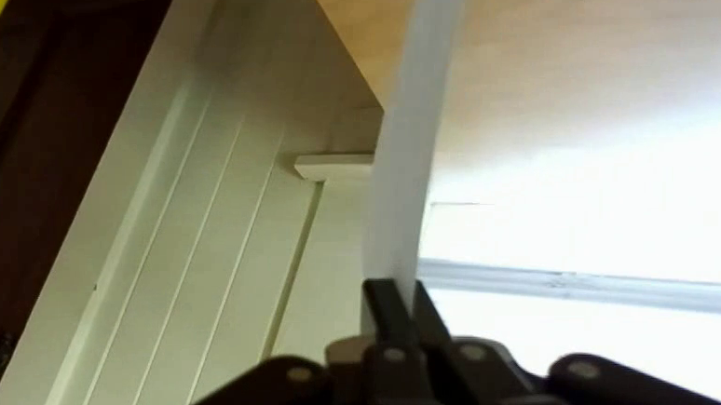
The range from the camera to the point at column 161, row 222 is 98.2 cm.
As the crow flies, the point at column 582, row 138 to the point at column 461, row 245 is 25.1 cm.
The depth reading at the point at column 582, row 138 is 63.0 cm.
